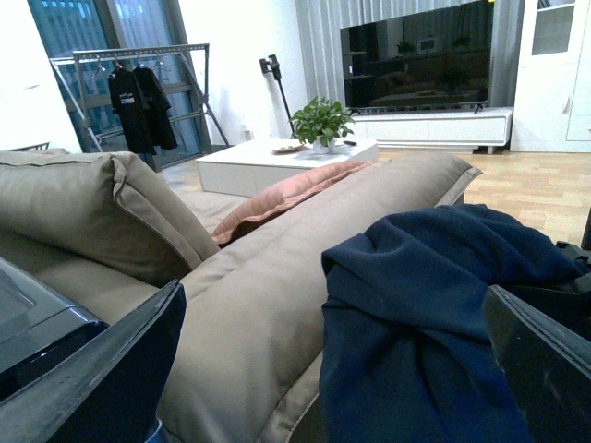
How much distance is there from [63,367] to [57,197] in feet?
2.165

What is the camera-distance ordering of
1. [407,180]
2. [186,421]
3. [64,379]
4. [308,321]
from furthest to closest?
1. [407,180]
2. [308,321]
3. [186,421]
4. [64,379]

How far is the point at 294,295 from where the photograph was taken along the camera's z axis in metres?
0.466

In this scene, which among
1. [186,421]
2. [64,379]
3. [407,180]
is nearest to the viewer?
[64,379]

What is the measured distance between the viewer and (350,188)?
780 millimetres

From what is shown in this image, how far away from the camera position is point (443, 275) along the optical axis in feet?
0.861

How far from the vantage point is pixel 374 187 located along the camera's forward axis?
30.37 inches

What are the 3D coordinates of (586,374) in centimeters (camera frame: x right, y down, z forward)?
(5.5, 2.8, 6.9)

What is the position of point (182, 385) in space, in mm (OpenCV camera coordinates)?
(-112, 157, 364)

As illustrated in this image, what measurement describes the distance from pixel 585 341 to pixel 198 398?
0.349 m

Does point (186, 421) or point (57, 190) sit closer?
point (186, 421)

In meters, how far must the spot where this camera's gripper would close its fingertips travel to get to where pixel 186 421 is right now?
0.319

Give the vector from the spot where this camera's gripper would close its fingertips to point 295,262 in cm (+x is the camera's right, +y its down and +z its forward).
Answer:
(-0.9, 3.2, 42.3)

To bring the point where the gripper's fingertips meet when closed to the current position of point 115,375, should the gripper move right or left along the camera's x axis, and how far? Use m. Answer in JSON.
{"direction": "left", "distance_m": 0.044}

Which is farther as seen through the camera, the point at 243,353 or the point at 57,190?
the point at 57,190

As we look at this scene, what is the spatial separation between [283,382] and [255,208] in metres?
0.669

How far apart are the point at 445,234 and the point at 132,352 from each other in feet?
0.886

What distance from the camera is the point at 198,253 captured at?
2.331 feet

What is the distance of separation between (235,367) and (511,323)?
33.4 centimetres

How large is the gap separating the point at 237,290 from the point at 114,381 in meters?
0.414

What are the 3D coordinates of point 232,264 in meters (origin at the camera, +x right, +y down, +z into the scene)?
(-0.099, 0.059, 0.584)

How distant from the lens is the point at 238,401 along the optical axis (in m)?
0.359

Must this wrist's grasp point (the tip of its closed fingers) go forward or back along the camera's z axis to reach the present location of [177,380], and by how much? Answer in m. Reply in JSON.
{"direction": "forward", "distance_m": 0.266}

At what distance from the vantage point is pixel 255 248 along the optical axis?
619 mm

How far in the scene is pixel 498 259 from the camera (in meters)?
0.278

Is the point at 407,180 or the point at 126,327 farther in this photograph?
the point at 407,180

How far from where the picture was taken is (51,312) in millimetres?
262
